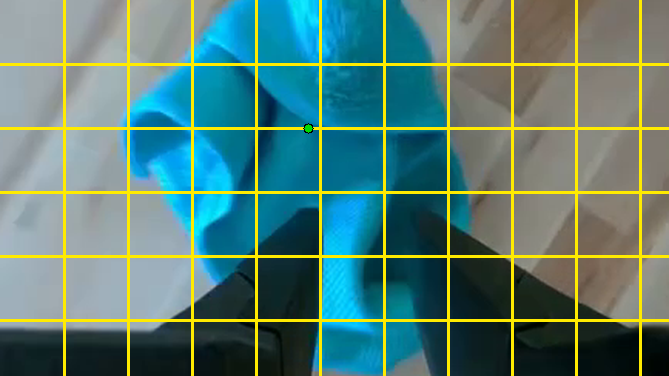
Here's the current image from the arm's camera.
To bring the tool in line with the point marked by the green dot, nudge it left.
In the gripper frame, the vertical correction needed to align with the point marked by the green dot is 0.5 cm up.
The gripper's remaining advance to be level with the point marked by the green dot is 6.0 cm.
